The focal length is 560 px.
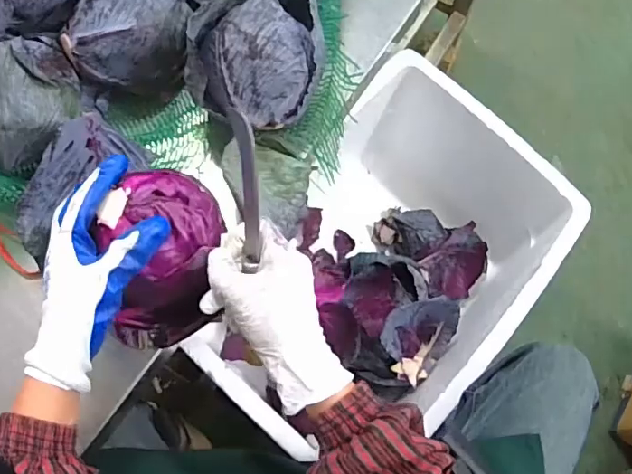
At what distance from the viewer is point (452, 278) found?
1.05 metres

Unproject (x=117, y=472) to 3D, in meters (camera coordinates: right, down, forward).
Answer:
(-0.205, 0.255, 0.531)

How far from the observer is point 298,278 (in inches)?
15.87

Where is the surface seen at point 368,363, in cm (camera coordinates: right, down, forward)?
(9.1, 21.1, 91.6)

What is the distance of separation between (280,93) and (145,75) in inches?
5.99

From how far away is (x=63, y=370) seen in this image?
14.29 inches

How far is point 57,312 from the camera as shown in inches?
14.57

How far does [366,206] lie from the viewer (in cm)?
110.1

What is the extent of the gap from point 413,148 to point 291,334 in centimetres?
70.3

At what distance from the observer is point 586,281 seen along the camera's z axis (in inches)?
56.19

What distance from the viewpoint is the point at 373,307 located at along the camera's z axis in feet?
3.08

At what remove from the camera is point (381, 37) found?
0.62 metres

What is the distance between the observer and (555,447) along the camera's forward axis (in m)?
0.52

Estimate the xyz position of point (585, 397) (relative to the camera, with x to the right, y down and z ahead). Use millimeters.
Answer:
(303, 175, 547)
